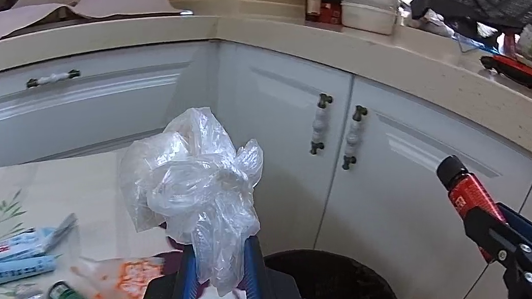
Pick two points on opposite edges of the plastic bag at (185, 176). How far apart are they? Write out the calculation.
Actual span ≈ 5.8 cm
Opposite edges: (141, 140), (255, 233)
Span in pixels = √((255 - 141)² + (233 - 140)²) = 147 px
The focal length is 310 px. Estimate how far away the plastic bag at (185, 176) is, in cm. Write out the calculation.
Distance from the camera = focal length · actual span / span in pixels = 310 · 5.8 / 147 = 12.2 cm
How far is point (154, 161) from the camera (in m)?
0.118
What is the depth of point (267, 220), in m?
0.799
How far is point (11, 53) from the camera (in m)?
0.473
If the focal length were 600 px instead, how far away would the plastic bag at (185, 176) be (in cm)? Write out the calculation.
Distance from the camera = focal length · actual span / span in pixels = 600 · 5.8 / 147 = 23.7 cm
